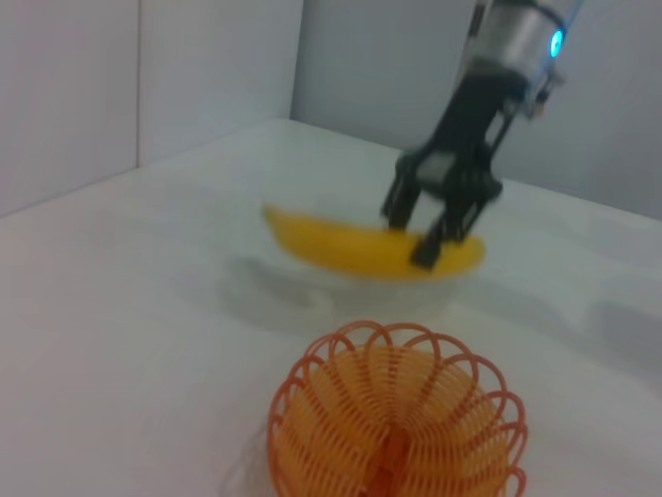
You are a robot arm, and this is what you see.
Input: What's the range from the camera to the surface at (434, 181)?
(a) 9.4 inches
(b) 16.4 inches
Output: b
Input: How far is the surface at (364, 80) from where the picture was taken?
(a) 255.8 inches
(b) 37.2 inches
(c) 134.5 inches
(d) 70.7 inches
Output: b
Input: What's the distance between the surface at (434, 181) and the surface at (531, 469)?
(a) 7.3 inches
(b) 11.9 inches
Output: a
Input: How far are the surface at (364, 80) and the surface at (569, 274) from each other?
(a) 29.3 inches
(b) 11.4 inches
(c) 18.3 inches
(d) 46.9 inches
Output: c
